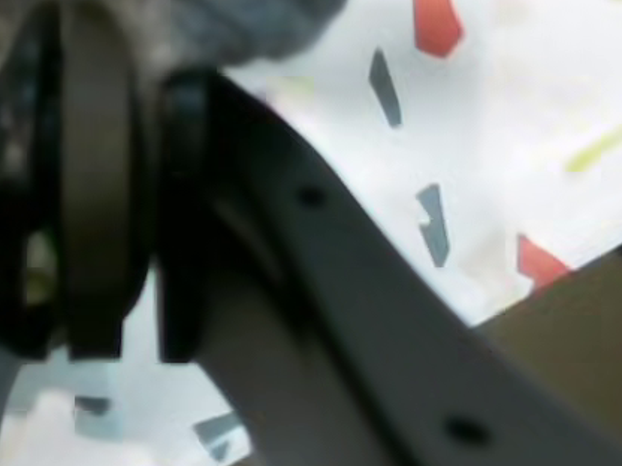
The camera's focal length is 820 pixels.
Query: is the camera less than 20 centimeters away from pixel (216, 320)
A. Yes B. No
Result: A. Yes
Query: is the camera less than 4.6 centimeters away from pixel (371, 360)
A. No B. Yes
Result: A. No
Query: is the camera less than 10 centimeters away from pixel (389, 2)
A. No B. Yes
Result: A. No
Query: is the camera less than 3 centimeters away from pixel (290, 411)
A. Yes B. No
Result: B. No
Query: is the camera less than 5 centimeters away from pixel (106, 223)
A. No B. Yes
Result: A. No
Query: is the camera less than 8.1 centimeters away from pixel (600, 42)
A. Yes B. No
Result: B. No
